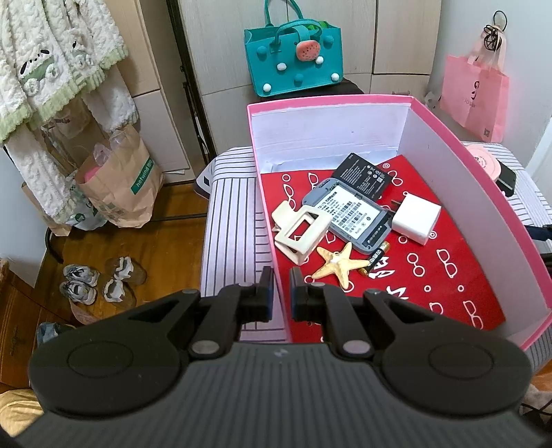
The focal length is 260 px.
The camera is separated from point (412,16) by 0.719 m.
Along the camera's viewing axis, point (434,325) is 0.061 m out.
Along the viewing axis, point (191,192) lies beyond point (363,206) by 0.971 m.
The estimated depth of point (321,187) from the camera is 0.293 m.
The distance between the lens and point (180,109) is 1.076 m.
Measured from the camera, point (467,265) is 0.204 m away.
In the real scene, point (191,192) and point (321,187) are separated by 1.073 m, point to point.
